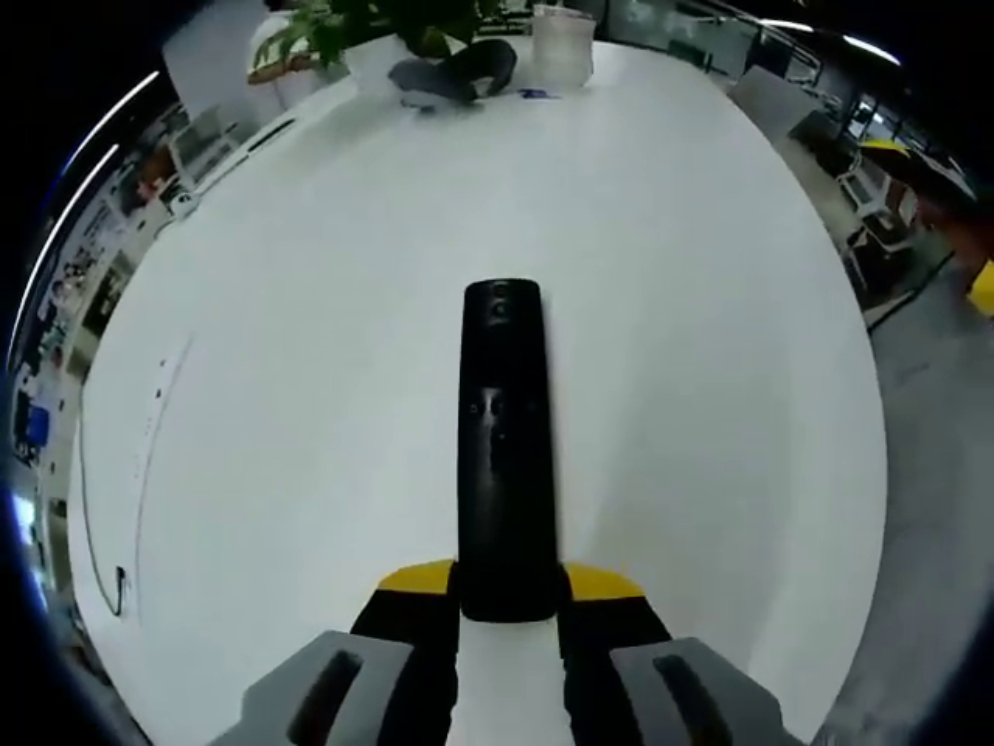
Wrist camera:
> To pick up the long black remote, how wide is it across?
a. 1.1 cm
b. 3.6 cm
c. 2.0 cm
d. 0.6 cm
b
> please estimate depth for the long black remote
a. 6.0 cm
b. 10.9 cm
c. 19.8 cm
b
